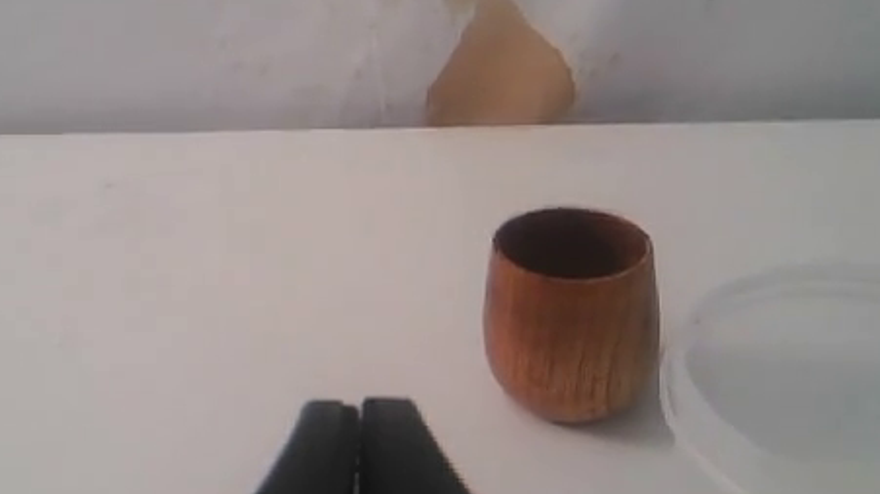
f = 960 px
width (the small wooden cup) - 7.0 centimetres
